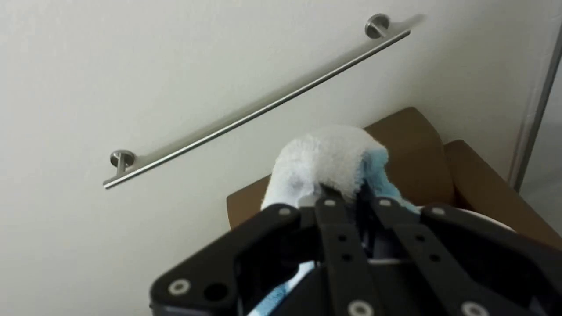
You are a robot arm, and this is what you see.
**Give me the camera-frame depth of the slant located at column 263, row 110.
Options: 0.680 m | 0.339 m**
0.680 m

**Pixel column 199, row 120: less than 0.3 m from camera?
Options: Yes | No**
No

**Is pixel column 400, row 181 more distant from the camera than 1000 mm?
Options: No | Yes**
No

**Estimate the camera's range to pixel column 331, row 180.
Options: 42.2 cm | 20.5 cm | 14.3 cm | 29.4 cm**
14.3 cm

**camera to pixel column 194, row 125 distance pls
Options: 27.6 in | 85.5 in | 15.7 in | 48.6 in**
27.6 in

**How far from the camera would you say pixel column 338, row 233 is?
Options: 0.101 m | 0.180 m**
0.101 m

